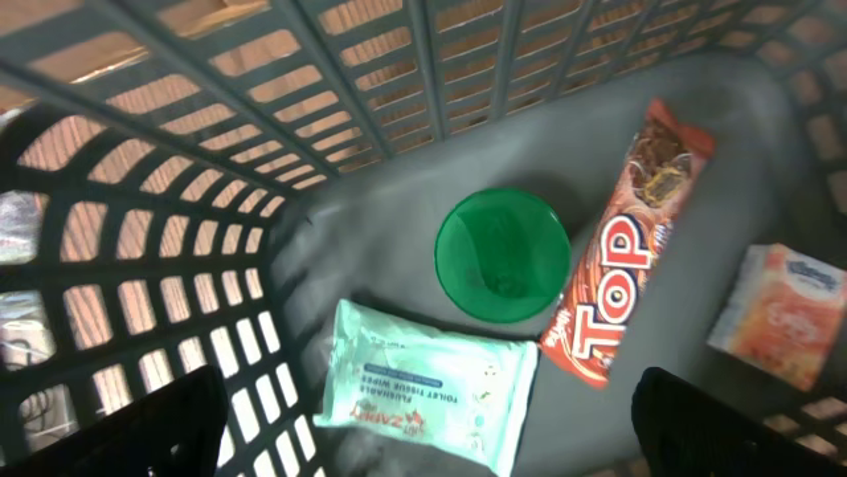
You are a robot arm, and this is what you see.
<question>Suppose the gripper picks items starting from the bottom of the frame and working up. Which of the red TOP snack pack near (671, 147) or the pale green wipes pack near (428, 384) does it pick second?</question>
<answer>the red TOP snack pack</answer>
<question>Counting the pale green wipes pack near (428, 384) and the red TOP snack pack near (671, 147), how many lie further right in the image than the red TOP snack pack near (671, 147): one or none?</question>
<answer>none</answer>
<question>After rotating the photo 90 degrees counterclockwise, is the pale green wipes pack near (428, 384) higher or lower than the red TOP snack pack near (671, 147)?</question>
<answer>lower</answer>
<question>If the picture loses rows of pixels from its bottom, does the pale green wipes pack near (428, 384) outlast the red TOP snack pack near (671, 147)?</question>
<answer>no</answer>
